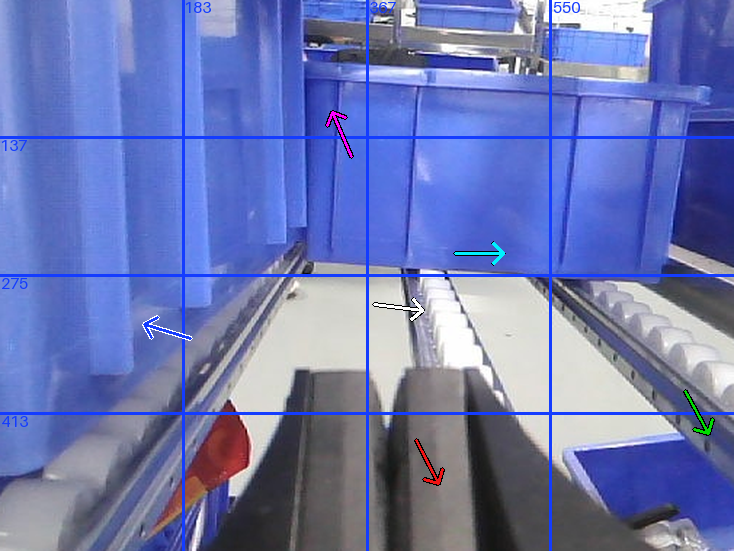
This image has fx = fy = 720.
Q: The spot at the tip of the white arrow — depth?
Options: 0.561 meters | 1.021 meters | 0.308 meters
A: 0.561 meters
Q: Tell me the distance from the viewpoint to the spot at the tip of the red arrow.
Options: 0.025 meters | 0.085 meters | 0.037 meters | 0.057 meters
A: 0.085 meters
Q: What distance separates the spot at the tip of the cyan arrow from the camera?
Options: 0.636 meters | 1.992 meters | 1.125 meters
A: 0.636 meters
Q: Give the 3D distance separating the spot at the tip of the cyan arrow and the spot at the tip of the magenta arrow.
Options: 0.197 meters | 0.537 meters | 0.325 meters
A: 0.197 meters
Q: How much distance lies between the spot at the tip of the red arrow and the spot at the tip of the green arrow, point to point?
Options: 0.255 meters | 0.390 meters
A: 0.390 meters
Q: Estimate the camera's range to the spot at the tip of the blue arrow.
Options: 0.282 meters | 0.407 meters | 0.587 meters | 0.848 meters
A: 0.282 meters
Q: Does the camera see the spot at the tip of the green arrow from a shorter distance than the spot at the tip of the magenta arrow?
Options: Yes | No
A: Yes
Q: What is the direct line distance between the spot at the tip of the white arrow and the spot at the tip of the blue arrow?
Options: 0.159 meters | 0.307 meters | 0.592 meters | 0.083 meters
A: 0.307 meters
